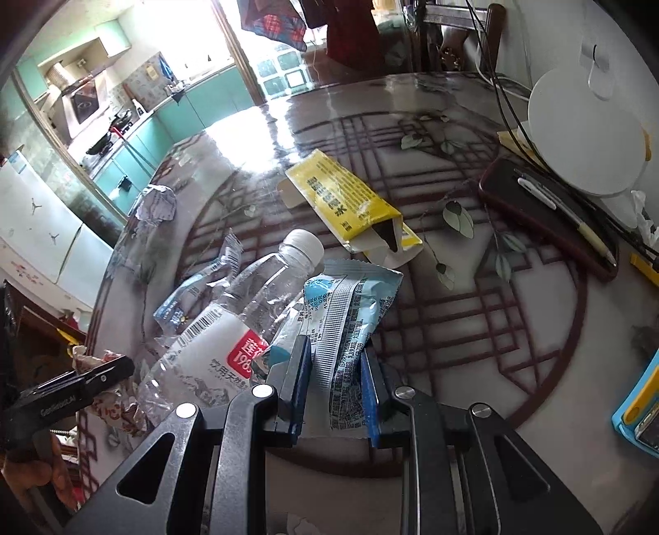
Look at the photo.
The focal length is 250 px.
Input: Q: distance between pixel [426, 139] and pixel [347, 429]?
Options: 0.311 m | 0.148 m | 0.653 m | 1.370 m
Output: 0.311 m
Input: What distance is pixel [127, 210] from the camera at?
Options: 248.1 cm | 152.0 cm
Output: 152.0 cm
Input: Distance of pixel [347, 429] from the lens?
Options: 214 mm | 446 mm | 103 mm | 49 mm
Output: 103 mm
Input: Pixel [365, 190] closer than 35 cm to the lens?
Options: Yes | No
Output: Yes
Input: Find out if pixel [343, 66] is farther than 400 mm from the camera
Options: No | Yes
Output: Yes
